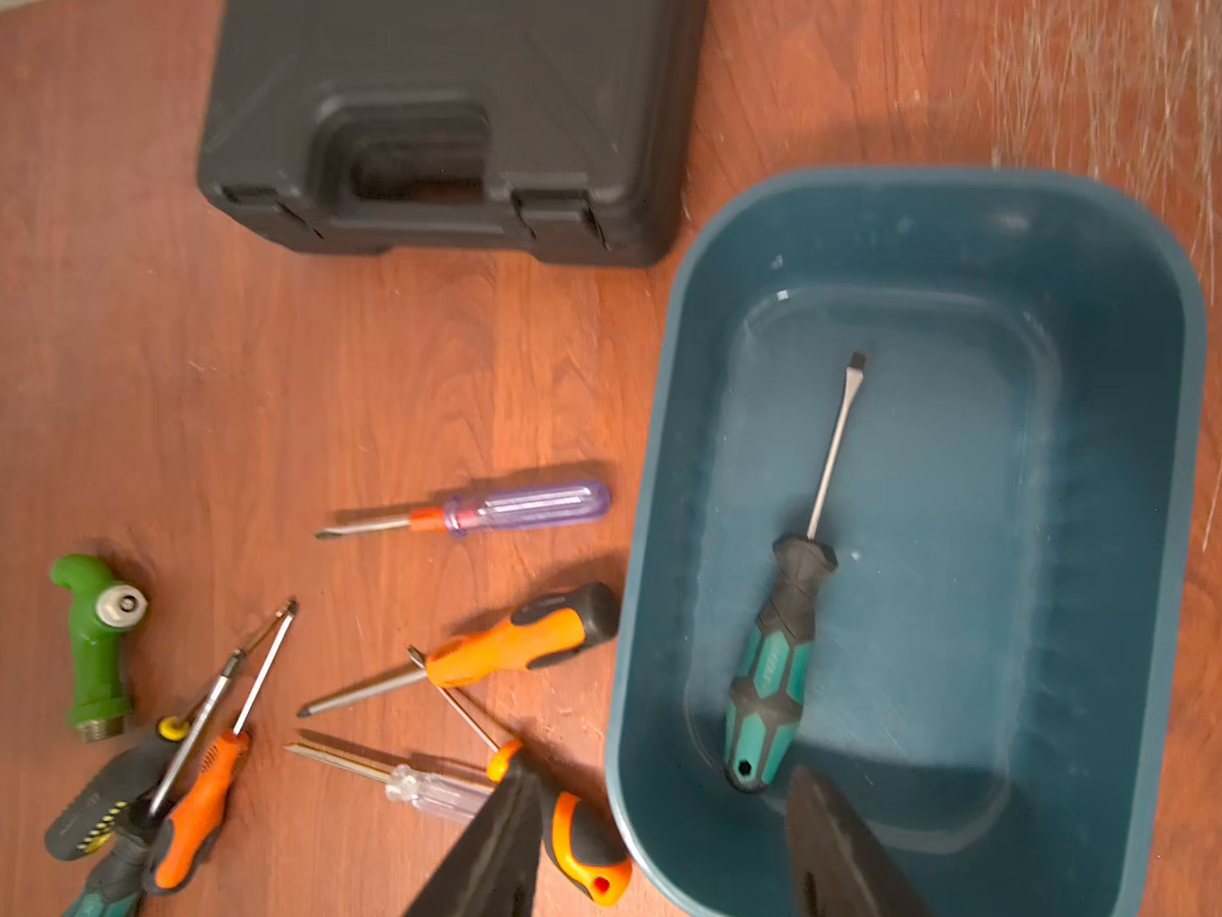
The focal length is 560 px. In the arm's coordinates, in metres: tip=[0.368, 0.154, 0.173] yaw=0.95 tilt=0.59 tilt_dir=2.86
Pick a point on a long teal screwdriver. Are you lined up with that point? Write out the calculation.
Long teal screwdriver: at (770, 685)
Spot straight below the gripper: (750, 660)
Offset right in the picture: about 0.008 m
Offset up in the picture: about -0.008 m
Picture right, in the arm's axes = (cos(yaw), sin(yaw)) = (cos(0.95), sin(0.95)) = (0.582, 0.813)
Picture up, in the arm's axes = (-sin(yaw), cos(yaw)) = (-0.813, 0.582)
Move = offset right * picture right + offset up * picture up = 0.008 * (0.582, 0.813) + (-0.008) * (-0.813, 0.582) = (0.011, 0.002) m
New position = tip + move = (0.368, 0.154) + (0.011, 0.002) = (0.379, 0.156) m
Distance to move = sqrt(0.011^2 + 0.002^2) = 0.011 m
Lined up (within 0.02 m)? 0.011 < 0.02, so yes
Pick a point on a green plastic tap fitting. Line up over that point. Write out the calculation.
Green plastic tap fitting: at (109, 605)
Spot straight below the gripper: (750, 660)
Offset right in the picture: about -0.359 m
Offset up in the picture: about 0.008 m
Picture right, in the arm's axes = (cos(yaw), sin(yaw)) = (cos(0.95), sin(0.95)) = (0.582, 0.813)
Picture up, in the arm's axes = (-sin(yaw), cos(yaw)) = (-0.813, 0.582)
Move = offset right * picture right + offset up * picture up = -0.359 * (0.582, 0.813) + 0.008 * (-0.813, 0.582) = (-0.215, -0.287) m
New position = tip + move = (0.368, 0.154) + (-0.215, -0.287) = (0.153, -0.133) m
Distance to move = sqrt((-0.215)^2 + (-0.287)^2) = 0.359 m
Lined up to begin with (within 0.02 m)? 0.359 >= 0.02, so no
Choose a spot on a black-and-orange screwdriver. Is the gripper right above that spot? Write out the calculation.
Black-and-orange screwdriver: at (587, 851)
Spot straight below the gripper: (750, 660)
Offset right in the picture: about -0.069 m
Offset up in the picture: about -0.077 m
Picture right, in the arm's axes = (cos(yaw), sin(yaw)) = (cos(0.95), sin(0.95)) = (0.582, 0.813)
Picture up, in the arm's axes = (-sin(yaw), cos(yaw)) = (-0.813, 0.582)
Move = offset right * picture right + offset up * picture up = -0.069 * (0.582, 0.813) + (-0.077) * (-0.813, 0.582) = (0.022, -0.101) m
New position = tip + move = (0.368, 0.154) + (0.022, -0.101) = (0.390, 0.053) m
Distance to move = sqrt(0.022^2 + (-0.101)^2) = 0.103 m
Lined up (within 0.02 m)? 0.103 >= 0.02, so no
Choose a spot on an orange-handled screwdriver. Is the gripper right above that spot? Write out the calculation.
Orange-handled screwdriver: at (187, 834)
Spot straight below the gripper: (750, 660)
Offset right in the picture: about -0.298 m
Offset up in the picture: about -0.102 m
Picture right, in the arm's axes = (cos(yaw), sin(yaw)) = (cos(0.95), sin(0.95)) = (0.582, 0.813)
Picture up, in the arm's axes = (-sin(yaw), cos(yaw)) = (-0.813, 0.582)
Move = offset right * picture right + offset up * picture up = -0.298 * (0.582, 0.813) + (-0.102) * (-0.813, 0.582) = (-0.091, -0.302) m
New position = tip + move = (0.368, 0.154) + (-0.091, -0.302) = (0.277, -0.148) m
Distance to move = sqrt((-0.091)^2 + (-0.302)^2) = 0.315 m
Lined up (within 0.02 m)? 0.315 >= 0.02, so no
